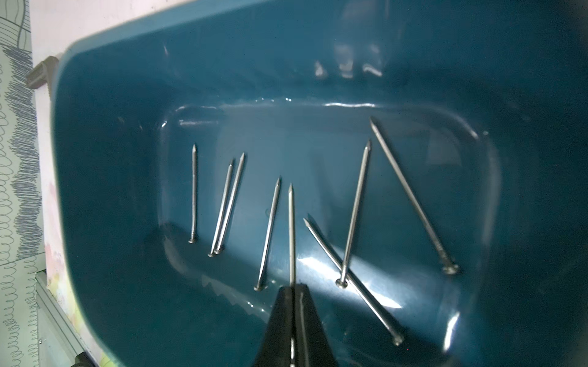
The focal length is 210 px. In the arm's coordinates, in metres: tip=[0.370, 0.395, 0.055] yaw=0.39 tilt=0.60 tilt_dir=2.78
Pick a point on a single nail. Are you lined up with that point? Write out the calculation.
Single nail: at (291, 228)
Going straight down, the gripper lands at: (316, 266)
Gap right in the image ≈ -0.015 m
Gap up in the image ≈ 0.020 m
Image right, in the arm's axes = (cos(yaw), sin(yaw)) = (cos(0.39), sin(0.39)) = (0.925, 0.380)
Image up, in the arm's axes = (-sin(yaw), cos(yaw)) = (-0.380, 0.925)
Move = gap right × image right + gap up × image up = -0.015 × (0.925, 0.380) + 0.020 × (-0.380, 0.925) = (-0.021, 0.013) m
Goal = tip + move = (0.370, 0.395) + (-0.021, 0.013) = (0.349, 0.408) m
Length of the move = √((-0.021)² + 0.013²) = 0.025 m
Lined up (within 0.02 m)? 0.025 ≥ 0.02, so no
